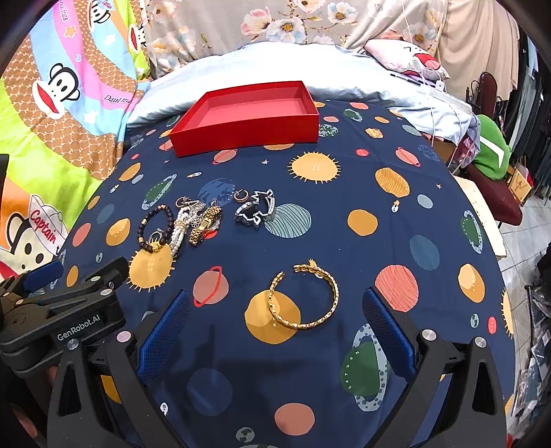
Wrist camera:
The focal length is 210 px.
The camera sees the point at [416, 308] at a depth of 15.4 centimeters.
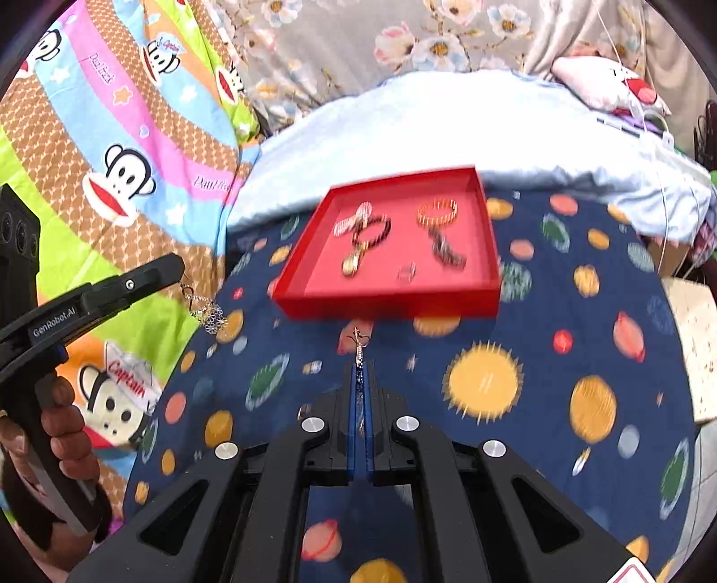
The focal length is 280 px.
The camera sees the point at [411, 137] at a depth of 51.3 centimeters.
